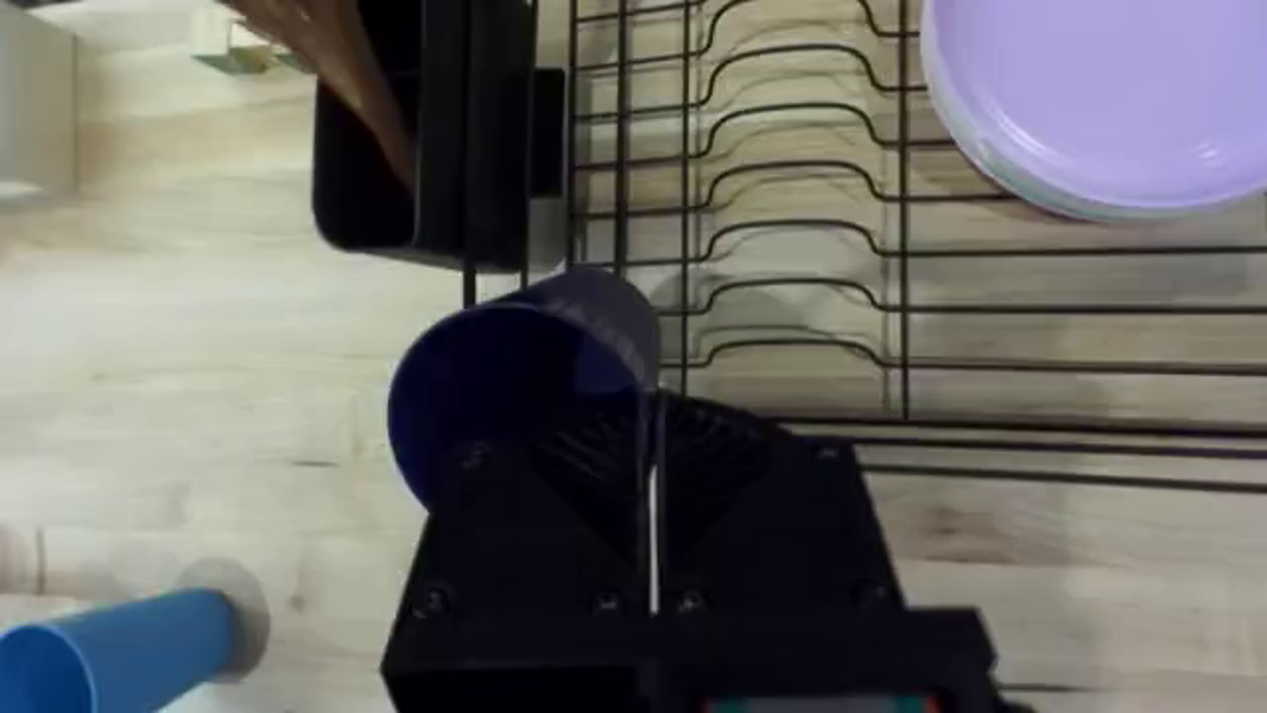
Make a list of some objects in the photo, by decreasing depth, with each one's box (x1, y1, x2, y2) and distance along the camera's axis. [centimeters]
blue cup: [0, 590, 236, 713], 38.0 cm
black wire dish rack: [566, 0, 1267, 566], 35.6 cm
light purple plate: [925, 0, 1267, 210], 29.8 cm
brown wooden utensil: [222, 0, 416, 186], 27.2 cm

